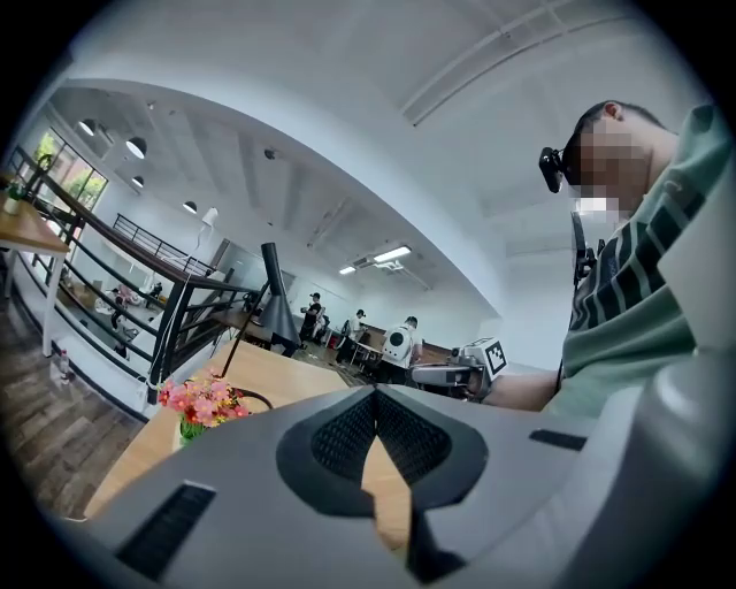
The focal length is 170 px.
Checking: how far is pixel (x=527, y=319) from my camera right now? 223 centimeters.
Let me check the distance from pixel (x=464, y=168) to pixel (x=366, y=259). 281 centimeters.
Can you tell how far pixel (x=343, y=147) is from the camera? 113 centimeters.
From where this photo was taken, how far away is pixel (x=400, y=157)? 146 centimeters.
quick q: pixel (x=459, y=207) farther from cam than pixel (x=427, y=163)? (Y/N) Y.
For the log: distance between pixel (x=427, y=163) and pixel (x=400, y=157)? 41 centimeters.
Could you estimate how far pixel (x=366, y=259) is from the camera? 417 centimeters.
